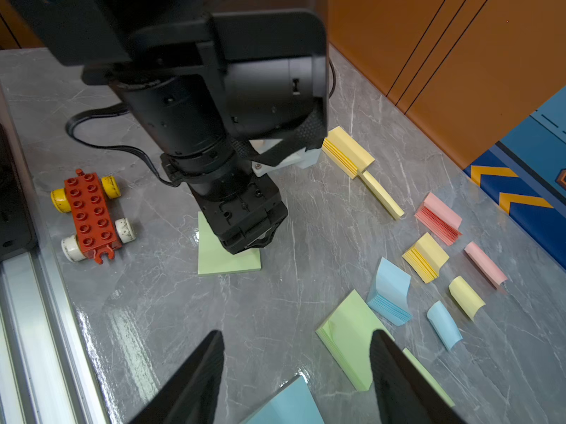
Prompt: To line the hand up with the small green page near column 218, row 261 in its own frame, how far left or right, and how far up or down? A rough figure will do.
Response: left by 10cm and down by 11cm

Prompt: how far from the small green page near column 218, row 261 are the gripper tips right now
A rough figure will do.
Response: 24cm

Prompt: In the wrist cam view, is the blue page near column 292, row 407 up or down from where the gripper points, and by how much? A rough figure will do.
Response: down by 19cm

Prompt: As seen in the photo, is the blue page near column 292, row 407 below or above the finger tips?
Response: below

